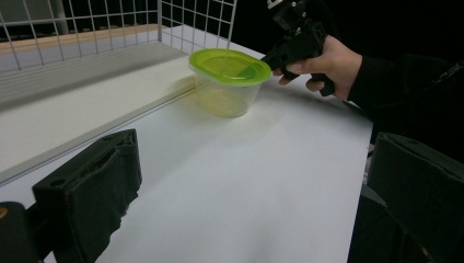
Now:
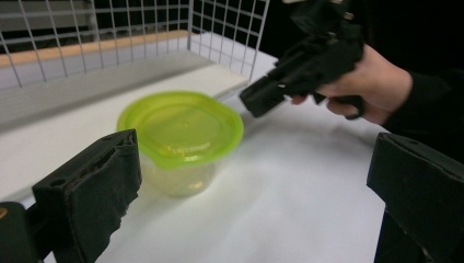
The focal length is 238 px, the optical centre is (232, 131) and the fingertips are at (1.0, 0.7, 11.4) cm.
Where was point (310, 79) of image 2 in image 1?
[278, 61]
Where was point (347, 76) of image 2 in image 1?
[309, 58]
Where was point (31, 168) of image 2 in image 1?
out of view
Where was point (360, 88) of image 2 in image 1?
[320, 67]
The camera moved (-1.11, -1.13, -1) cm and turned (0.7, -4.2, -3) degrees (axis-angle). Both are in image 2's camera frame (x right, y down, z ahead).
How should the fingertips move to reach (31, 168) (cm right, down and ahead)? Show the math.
In image 1: out of view, so can't triangulate
Estimated depth ≈ 20.2 cm
Right of the camera = (x − centre x) × depth ÷ focal length = (31 − 232) × 20.2 ÷ 238 = -17.1 cm
Down from the camera = (y − centre y) × depth ÷ focal length = (168 − 131) × 20.2 ÷ 238 = 3.1 cm
Offset = (right, down, depth) − fingertips = (-17.1, 3.1, 20.2) − (1.0, 0.7, 11.4) = (-18.1, 2.4, 8.8) cm
Between the fingers? no
